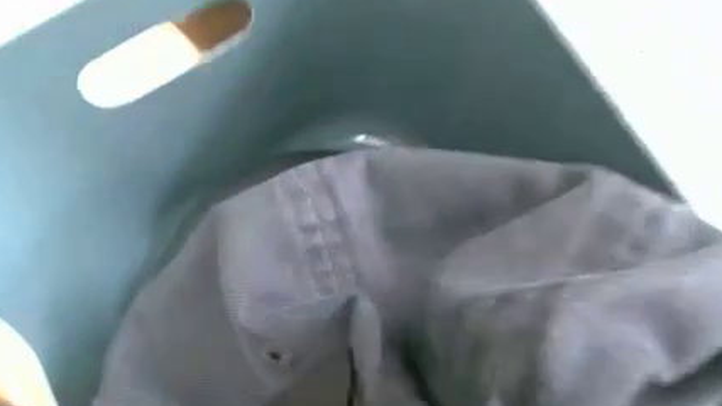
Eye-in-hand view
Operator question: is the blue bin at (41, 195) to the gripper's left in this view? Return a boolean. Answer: true
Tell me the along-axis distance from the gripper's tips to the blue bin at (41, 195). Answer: roughly 8.7 centimeters
